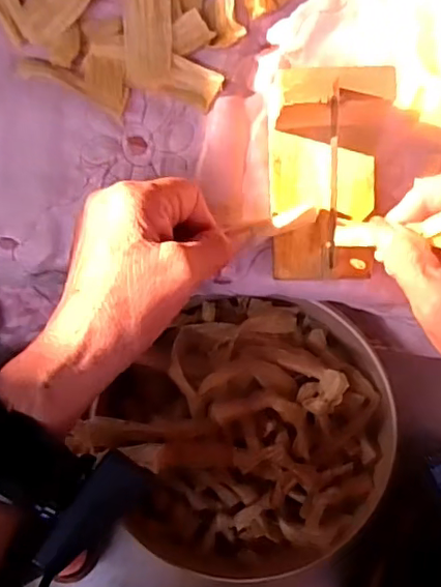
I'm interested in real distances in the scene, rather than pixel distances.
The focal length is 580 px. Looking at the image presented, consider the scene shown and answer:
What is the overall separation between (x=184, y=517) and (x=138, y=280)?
29.0cm

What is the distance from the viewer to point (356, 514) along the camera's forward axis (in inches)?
18.98

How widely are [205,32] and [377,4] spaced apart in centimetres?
10.8

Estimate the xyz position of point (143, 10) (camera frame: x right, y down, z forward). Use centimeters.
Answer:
(-4.2, -15.6, 38.6)

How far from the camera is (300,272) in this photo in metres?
0.364

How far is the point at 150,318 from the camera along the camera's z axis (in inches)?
11.48

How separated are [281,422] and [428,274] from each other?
243mm

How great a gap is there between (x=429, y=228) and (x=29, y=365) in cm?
21.4

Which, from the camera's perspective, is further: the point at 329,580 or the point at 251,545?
the point at 329,580

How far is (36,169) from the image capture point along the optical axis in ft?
1.262

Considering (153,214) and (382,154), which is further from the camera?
(382,154)

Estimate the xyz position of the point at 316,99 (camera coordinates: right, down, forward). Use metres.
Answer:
(0.051, -0.095, 0.327)

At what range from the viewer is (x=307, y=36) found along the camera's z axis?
15.51 inches

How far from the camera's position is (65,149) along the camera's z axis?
1.263 ft

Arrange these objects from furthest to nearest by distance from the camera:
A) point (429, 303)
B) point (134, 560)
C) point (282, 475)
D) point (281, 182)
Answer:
point (134, 560), point (282, 475), point (281, 182), point (429, 303)

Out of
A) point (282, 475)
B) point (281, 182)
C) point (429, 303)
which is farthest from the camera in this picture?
point (282, 475)

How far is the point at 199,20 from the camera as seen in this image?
391 millimetres

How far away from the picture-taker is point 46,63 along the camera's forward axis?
0.391 m

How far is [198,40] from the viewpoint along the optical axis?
39.4 centimetres

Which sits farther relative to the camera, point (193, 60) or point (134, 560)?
point (134, 560)

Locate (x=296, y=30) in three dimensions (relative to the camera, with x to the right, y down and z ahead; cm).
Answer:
(4.8, -15.3, 39.5)

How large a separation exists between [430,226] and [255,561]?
0.328 m

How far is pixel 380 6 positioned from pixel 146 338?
0.854ft
